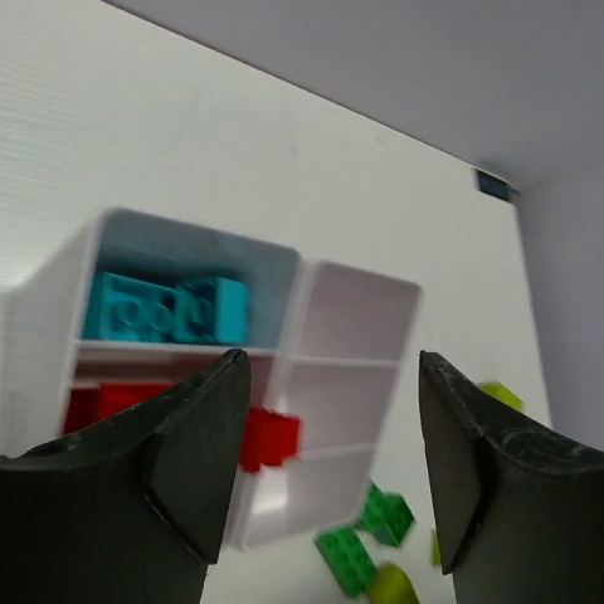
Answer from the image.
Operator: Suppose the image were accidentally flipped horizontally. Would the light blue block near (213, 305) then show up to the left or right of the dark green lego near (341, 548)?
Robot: Right
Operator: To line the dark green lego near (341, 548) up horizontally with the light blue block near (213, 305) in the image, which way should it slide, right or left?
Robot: Left
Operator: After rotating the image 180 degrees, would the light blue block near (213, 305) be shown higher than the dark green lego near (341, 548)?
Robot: No
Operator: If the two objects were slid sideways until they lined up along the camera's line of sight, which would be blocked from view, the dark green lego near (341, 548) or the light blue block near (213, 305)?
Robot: The dark green lego
